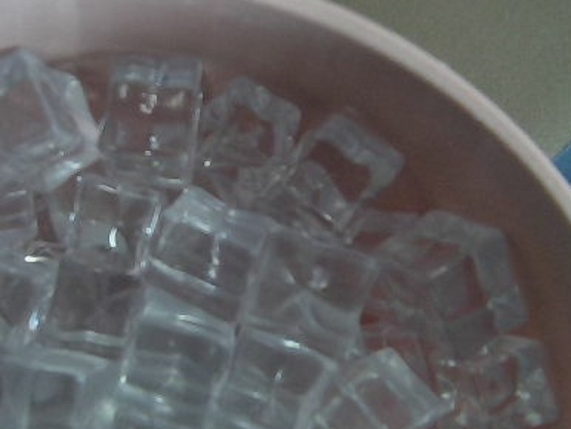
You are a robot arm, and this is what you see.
Determine whether the spot at pixel (349, 289) is positioned at a distance of less than 0.078 m from the camera. Reply YES or NO. -> NO
how far away is the spot at pixel (40, 62) from the camera in this shot -> 0.138 m
If you measured straight from the spot at pixel (116, 407) to the spot at pixel (349, 289) with a ruler, what would you get? -> 0.059 m
So how far away from us is the spot at pixel (142, 48) in this picture? -> 0.141 m
How much distance separates the camera from the spot at pixel (487, 253)? -> 0.146 m
In this picture, how far from the camera is the spot at pixel (116, 407)? -> 0.151 m
depth of the spot at pixel (28, 172) -> 0.146 m
The spot at pixel (178, 326): less than 0.09 m from camera? Reply YES or NO. -> NO
